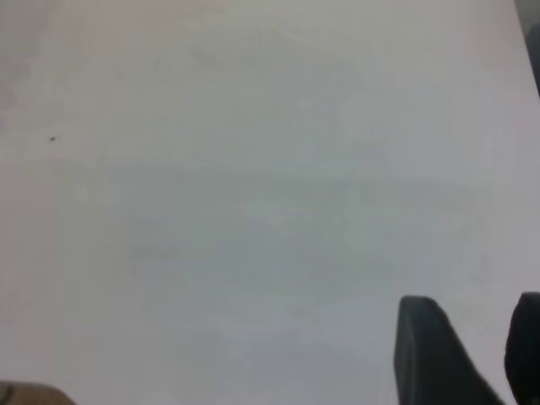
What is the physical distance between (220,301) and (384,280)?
146mm

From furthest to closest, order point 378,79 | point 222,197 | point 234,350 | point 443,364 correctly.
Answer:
point 378,79, point 222,197, point 234,350, point 443,364

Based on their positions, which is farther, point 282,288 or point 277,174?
point 277,174

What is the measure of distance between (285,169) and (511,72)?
0.284 m

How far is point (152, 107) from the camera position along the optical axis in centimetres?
56.4

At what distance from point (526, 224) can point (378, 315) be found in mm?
170

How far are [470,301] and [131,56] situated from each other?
45.0 cm

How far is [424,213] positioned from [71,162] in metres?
0.356

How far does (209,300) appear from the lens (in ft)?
1.476

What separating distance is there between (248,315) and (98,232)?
0.165m

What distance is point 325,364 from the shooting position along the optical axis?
1.377ft

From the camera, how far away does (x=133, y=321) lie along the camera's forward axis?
17.38 inches

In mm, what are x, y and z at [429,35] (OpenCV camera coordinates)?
(194, -202, 610)

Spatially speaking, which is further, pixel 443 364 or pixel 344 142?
pixel 344 142

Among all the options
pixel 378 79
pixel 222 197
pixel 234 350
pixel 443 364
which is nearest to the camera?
pixel 443 364

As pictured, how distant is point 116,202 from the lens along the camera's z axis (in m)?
0.503

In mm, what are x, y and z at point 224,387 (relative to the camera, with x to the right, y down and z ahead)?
(-32, 145, 412)

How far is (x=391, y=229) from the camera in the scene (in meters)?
0.481

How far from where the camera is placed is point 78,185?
0.514m

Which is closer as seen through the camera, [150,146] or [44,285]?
[44,285]

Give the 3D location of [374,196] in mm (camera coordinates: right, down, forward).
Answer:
(106, -10, 500)

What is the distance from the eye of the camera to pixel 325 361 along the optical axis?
0.421m

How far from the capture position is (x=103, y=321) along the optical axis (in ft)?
1.450
